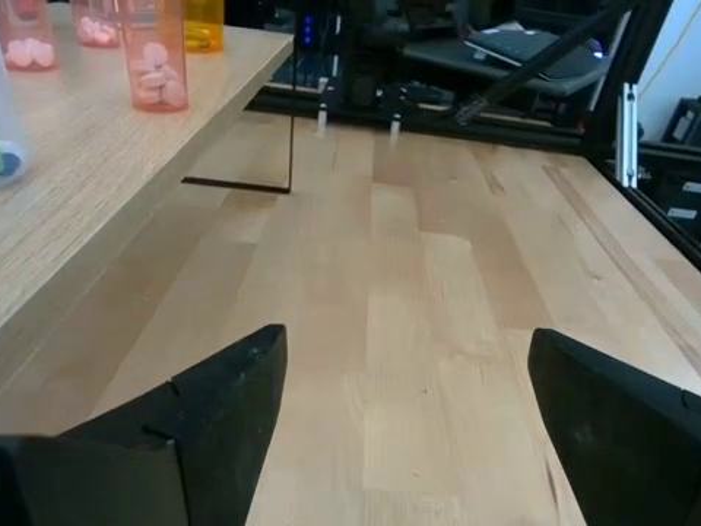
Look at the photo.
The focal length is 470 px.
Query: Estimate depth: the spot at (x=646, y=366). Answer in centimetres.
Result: Around 33.3 cm.
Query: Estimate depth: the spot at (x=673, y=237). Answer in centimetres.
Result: Around 53.5 cm.
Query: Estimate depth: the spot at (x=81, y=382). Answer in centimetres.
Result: Around 26.4 cm.
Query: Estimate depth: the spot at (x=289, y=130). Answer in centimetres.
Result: Around 68.7 cm.
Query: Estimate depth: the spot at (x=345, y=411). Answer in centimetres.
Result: Around 26.9 cm.
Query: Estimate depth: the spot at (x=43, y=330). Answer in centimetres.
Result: Around 10.0 cm.
